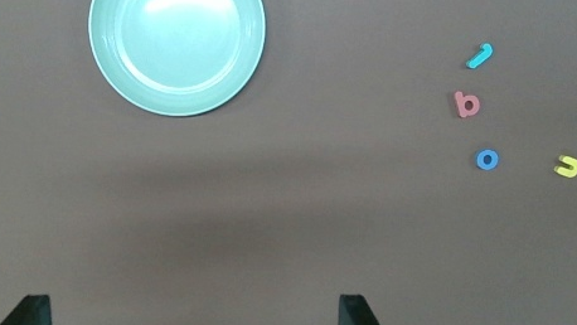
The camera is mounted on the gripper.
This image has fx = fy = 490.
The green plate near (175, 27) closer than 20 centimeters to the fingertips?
No.
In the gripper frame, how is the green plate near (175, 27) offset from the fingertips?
Left: 4.9 centimeters, up: 13.5 centimeters, forward: 41.1 centimeters.
